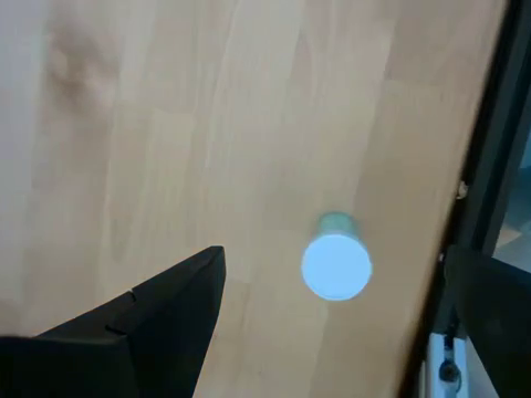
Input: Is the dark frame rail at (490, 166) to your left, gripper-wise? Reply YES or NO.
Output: NO
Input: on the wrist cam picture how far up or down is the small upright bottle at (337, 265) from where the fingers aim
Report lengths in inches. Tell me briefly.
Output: Just 0.5 inches down.
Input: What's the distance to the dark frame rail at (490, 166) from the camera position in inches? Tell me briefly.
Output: About 7.2 inches.
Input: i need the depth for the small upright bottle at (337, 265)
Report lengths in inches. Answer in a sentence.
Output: The camera is 5.4 inches from the small upright bottle at (337, 265).
